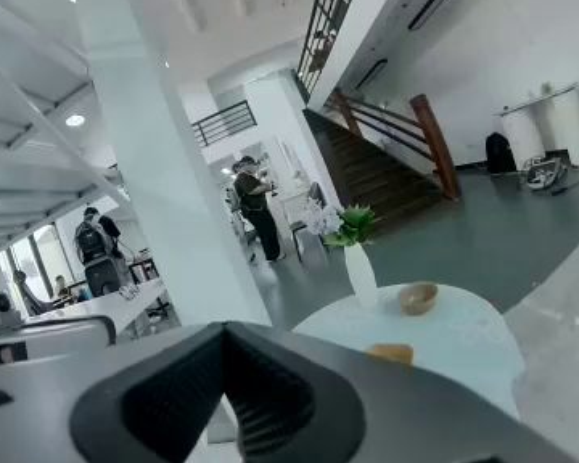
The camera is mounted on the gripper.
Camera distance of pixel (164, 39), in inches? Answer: 184.9in
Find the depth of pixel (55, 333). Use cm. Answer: 11.9cm
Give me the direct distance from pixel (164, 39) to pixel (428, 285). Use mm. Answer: 7505mm
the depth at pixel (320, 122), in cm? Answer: 528.5cm
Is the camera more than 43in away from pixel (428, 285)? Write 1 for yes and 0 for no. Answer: 0
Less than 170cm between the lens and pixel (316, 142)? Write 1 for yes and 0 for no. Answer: 0
